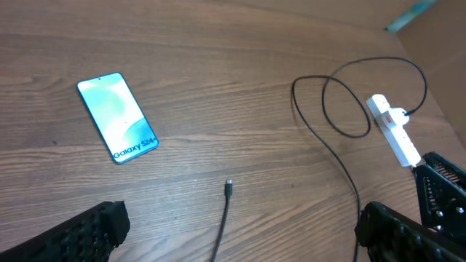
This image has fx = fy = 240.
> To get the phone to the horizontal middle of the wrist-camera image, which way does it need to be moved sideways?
right
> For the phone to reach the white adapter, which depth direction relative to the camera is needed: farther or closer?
farther
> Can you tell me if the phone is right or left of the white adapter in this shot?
left
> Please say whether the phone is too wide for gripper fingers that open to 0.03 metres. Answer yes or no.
Yes
